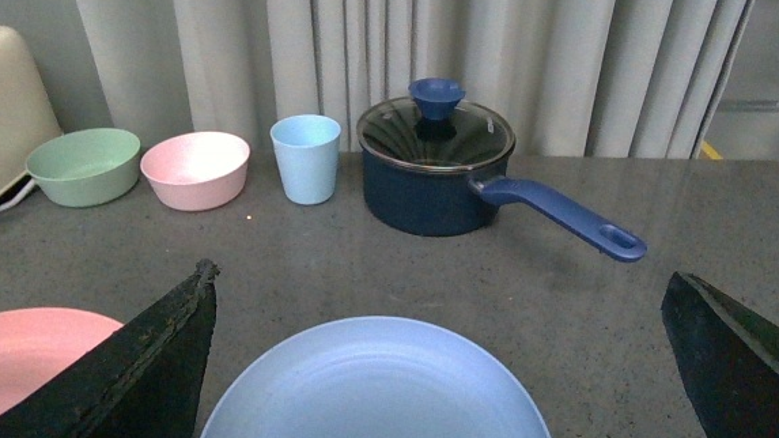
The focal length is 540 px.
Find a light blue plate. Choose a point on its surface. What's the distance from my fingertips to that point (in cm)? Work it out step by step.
Where the fingertips would meet: at (433, 287), depth ≈ 10.0 cm
Light blue plate: at (375, 412), depth ≈ 38.6 cm
Ahead = object depth − fingertip depth = 38.6 − 10.0 = 28.6 cm
Right of the fingertips ≈ -1.9 cm
Down from the fingertips ≈ 15.5 cm
Straight-line distance = √(ahead² + right² + down²) = √(28.6² + (-1.9)² + 15.5²) = 32.6 cm
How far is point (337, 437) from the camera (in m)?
0.369
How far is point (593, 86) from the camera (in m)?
0.690
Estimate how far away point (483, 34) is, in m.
0.668
